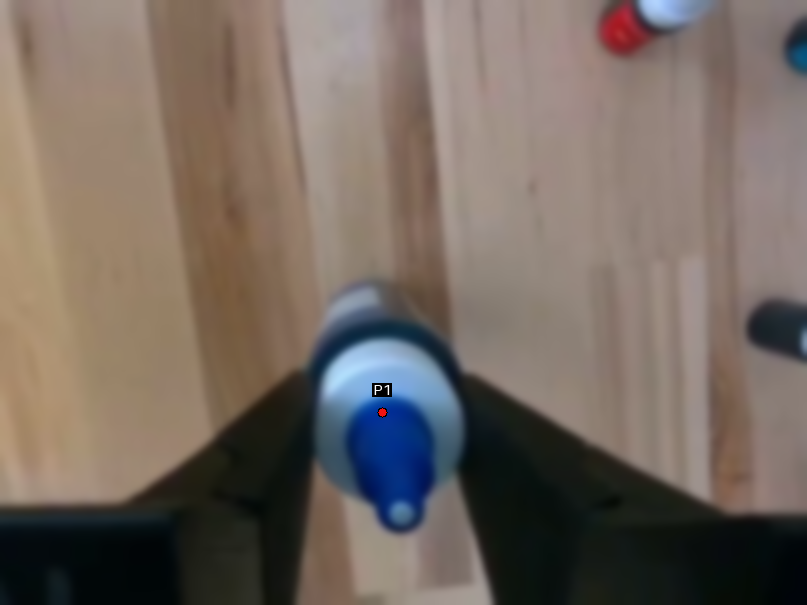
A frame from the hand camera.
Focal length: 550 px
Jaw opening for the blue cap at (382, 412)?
~1.2 cm

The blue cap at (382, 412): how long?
~2.1 cm

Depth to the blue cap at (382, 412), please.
~8.6 cm

